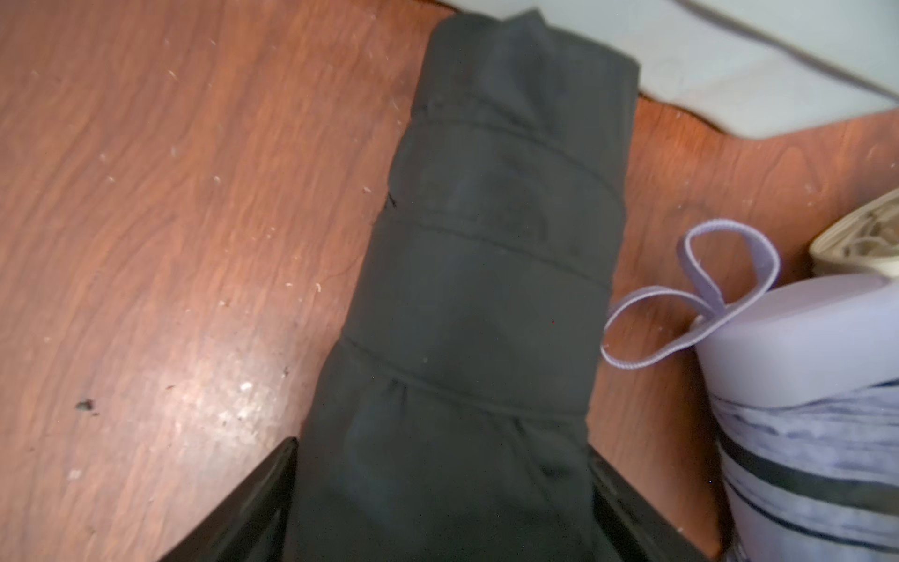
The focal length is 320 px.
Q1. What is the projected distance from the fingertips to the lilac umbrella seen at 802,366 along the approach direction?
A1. 0.9cm

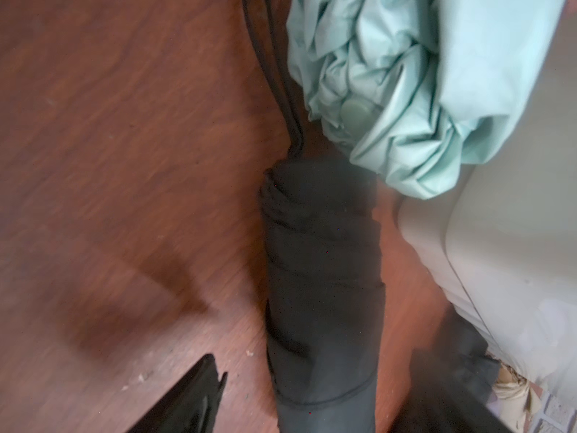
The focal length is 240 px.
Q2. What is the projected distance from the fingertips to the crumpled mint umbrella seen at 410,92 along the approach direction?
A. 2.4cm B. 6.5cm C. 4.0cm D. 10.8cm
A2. A.

